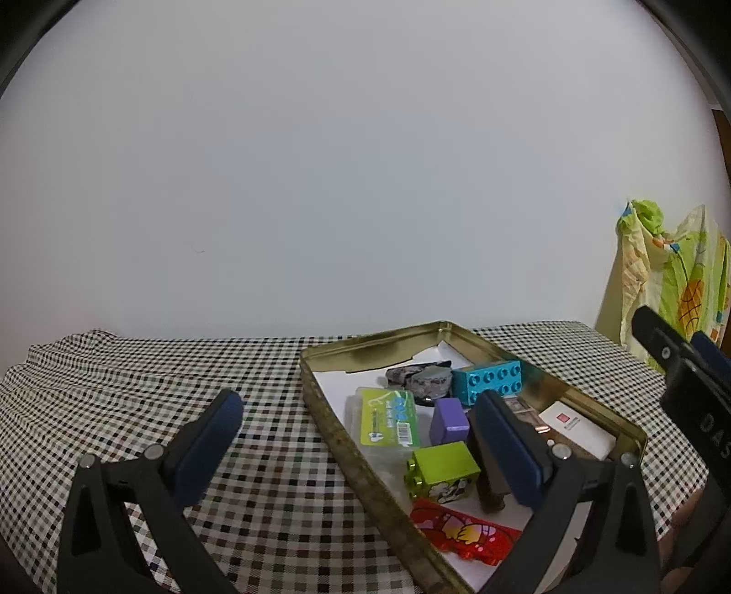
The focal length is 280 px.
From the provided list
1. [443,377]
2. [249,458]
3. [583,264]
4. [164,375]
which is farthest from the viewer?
[583,264]

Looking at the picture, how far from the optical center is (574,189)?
0.374 m

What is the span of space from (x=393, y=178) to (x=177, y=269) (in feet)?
1.135

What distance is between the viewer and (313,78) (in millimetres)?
286

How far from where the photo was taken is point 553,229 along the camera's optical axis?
39.9cm

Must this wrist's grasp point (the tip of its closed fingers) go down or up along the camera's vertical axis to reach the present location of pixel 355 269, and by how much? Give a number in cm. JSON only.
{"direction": "up", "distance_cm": 9.2}

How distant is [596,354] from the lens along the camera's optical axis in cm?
33.1

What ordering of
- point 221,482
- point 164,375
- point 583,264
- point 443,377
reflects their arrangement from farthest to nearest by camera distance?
point 583,264 → point 164,375 → point 443,377 → point 221,482

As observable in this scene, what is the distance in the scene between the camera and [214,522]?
0.419 feet

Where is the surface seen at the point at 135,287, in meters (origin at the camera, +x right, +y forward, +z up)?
(-0.375, 0.359, 0.039)

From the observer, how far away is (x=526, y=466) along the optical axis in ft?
0.198

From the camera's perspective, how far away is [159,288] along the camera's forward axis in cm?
36.7

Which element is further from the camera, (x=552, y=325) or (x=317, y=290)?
(x=552, y=325)

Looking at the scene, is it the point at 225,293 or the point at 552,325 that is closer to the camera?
the point at 225,293

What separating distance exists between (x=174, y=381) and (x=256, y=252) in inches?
8.07

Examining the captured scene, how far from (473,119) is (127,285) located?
619 millimetres

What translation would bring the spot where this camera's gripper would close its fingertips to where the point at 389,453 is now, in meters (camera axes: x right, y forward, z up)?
(0.020, 0.039, -0.061)

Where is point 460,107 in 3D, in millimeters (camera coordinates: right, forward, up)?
(150, 316, 301)

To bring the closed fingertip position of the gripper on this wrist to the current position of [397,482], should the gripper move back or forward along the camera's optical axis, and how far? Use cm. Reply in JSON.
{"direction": "forward", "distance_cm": 3.3}

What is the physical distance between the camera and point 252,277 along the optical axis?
0.381 m

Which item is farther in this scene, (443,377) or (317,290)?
(317,290)

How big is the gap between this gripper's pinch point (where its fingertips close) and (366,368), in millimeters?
176

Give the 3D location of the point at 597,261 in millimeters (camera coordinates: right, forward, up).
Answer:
(512, 434, 104)

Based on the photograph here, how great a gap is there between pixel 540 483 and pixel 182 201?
1.511 feet

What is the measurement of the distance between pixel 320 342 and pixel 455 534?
320 millimetres

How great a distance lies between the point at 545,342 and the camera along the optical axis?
38.5cm

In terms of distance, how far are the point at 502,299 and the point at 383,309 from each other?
21.1 cm
